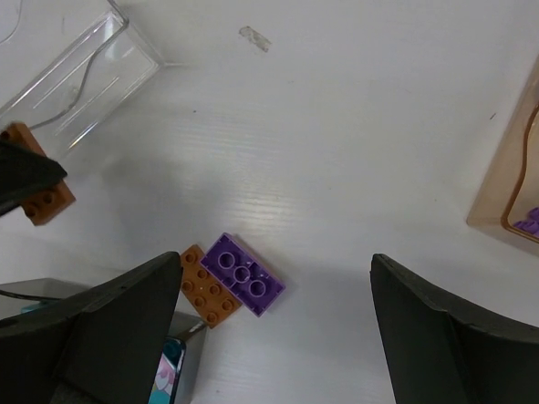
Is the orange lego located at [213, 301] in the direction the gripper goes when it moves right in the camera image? No
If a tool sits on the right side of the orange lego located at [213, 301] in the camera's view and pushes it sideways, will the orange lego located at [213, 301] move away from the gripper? Yes
